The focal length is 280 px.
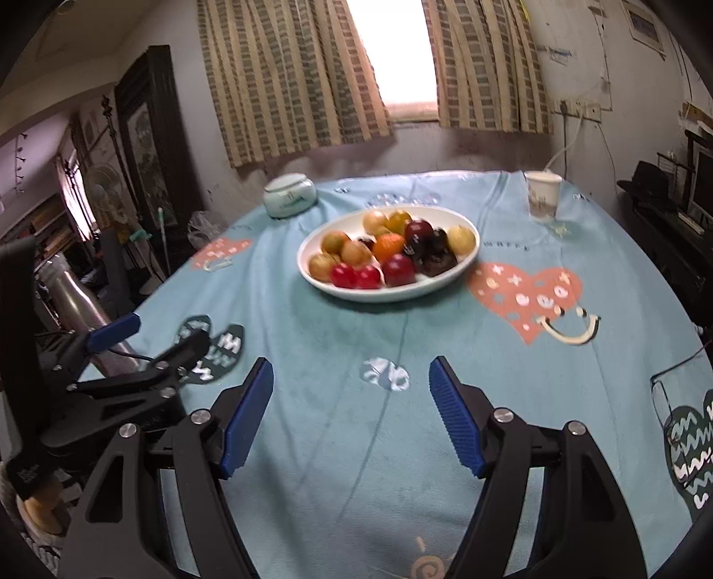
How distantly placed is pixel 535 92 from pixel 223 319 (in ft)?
3.846

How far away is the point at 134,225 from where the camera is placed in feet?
5.361

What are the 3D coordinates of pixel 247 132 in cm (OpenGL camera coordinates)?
(-52.5, 78.4, -112.2)

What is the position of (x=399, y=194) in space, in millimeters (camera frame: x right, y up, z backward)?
(105, 220, -597)

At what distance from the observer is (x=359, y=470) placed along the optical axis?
17.0 centimetres

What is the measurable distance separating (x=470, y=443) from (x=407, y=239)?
280 millimetres

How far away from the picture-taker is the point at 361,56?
0.805 metres

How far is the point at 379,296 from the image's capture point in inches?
11.11

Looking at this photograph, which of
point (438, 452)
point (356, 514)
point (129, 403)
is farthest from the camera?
point (438, 452)

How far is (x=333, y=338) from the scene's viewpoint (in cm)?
29.0

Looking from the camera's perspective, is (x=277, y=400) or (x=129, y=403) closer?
(x=129, y=403)

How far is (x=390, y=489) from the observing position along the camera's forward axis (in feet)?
0.504

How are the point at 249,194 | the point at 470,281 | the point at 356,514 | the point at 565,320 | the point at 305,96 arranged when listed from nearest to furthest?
the point at 356,514 → the point at 565,320 → the point at 470,281 → the point at 305,96 → the point at 249,194

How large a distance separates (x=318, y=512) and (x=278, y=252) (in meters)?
0.421

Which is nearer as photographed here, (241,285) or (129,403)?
(129,403)

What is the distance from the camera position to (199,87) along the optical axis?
106.6 cm

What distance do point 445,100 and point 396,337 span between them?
974 mm

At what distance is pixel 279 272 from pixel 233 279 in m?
0.089

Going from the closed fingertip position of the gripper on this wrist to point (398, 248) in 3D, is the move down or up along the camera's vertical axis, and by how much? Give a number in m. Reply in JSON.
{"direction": "up", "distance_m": 0.090}

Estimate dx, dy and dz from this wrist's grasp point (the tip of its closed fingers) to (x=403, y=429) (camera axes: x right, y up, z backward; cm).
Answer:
(3.9, -7.2, -6.3)

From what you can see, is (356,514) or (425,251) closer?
(356,514)

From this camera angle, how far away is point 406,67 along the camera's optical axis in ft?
2.787

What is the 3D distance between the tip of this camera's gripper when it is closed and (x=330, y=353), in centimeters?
14.8

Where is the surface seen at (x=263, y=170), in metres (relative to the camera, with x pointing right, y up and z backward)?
(-0.488, 0.652, -1.329)

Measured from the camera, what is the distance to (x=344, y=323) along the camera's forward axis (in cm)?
30.4

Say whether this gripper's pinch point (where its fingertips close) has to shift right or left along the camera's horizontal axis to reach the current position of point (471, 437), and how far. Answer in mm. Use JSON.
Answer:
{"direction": "right", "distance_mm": 34}

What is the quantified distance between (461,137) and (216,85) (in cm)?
124.1
